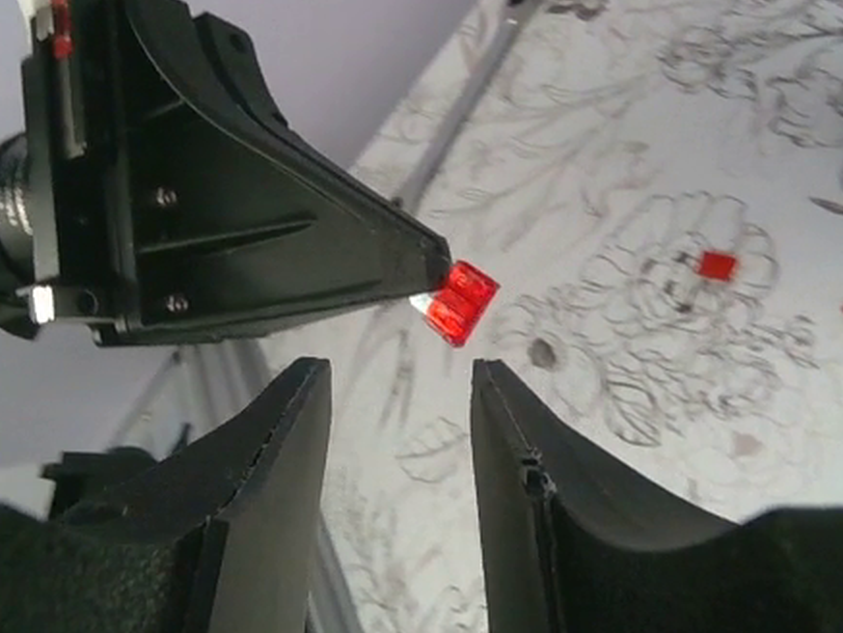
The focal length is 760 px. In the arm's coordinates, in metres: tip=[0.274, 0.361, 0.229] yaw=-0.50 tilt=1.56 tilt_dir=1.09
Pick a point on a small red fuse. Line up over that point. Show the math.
Small red fuse: at (456, 305)
Spot straight below the gripper: (812, 612)
Error right in the picture ≈ 0.000 m
Error up in the picture ≈ 0.031 m
Picture right, in the arm's axes = (cos(yaw), sin(yaw)) = (cos(-0.50), sin(-0.50)) = (0.878, -0.479)
Picture up, in the arm's axes = (-sin(yaw), cos(yaw)) = (0.479, 0.878)
Move = error right · picture right + error up · picture up = 0.000 · (0.878, -0.479) + 0.031 · (0.479, 0.878) = (0.015, 0.027) m
Goal = tip + move = (0.274, 0.361) + (0.015, 0.027) = (0.289, 0.388) m
Length of the move = √(0.015² + 0.027²) = 0.031 m
Lined up to begin with (within 0.02 m)? 0.031 ≥ 0.02, so no
